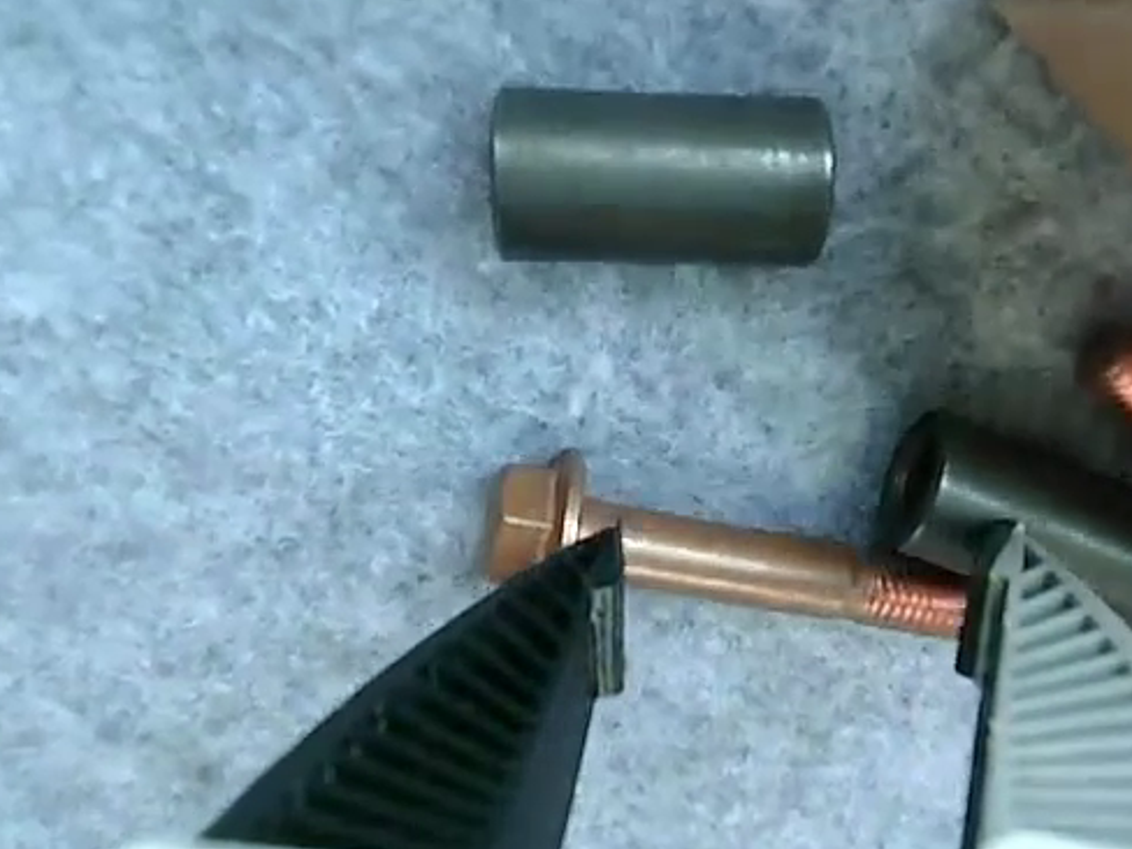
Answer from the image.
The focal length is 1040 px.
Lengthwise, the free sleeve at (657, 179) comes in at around 0.033 m.
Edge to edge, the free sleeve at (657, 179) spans 0.017 m.
